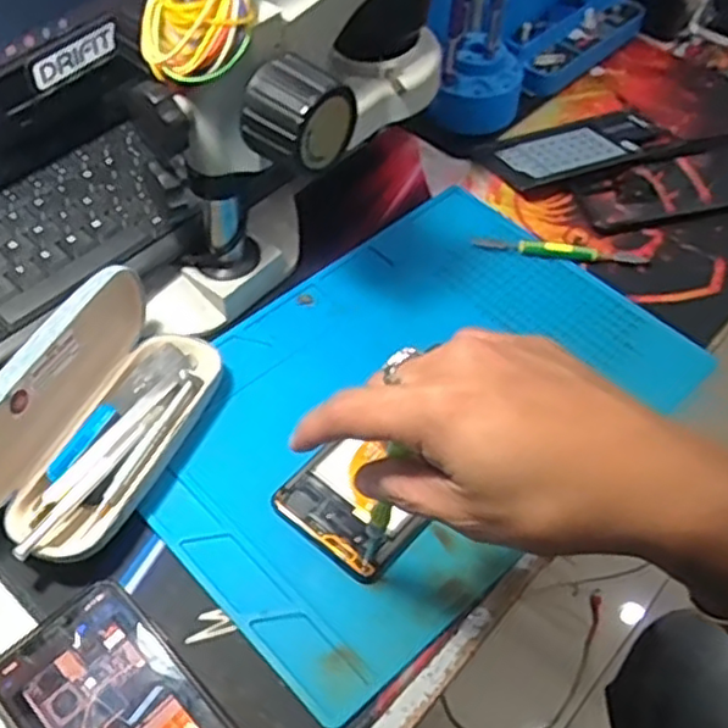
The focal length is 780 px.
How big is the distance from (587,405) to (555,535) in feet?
0.152

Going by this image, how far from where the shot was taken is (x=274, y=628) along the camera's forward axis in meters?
0.390

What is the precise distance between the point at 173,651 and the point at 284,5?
368mm

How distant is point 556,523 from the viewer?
0.264 meters

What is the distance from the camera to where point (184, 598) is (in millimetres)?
396

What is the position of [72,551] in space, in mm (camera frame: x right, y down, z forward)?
(-151, 98, 387)

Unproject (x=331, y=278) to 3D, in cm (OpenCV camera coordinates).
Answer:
(-2.5, -5.7, 54.3)

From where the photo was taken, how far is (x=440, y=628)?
1.309ft

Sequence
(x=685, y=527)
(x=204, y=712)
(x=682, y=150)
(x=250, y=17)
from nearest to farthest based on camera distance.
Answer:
(x=685, y=527) → (x=204, y=712) → (x=250, y=17) → (x=682, y=150)

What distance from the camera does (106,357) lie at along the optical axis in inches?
18.28

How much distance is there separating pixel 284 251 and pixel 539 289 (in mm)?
177

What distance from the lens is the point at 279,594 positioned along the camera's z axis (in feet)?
1.317

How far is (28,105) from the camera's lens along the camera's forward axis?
0.468 meters

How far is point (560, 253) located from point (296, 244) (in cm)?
18.5

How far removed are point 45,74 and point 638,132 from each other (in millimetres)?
450

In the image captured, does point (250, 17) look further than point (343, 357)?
No

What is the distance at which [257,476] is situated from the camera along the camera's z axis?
0.450 meters

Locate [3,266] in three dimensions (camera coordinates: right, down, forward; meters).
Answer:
(-0.218, -0.057, 0.461)

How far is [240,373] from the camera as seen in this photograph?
1.615ft

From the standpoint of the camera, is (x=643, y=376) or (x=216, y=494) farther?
(x=643, y=376)

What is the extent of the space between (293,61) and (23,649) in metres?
0.322

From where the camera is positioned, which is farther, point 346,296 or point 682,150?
point 682,150

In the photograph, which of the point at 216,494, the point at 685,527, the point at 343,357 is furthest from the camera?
the point at 343,357
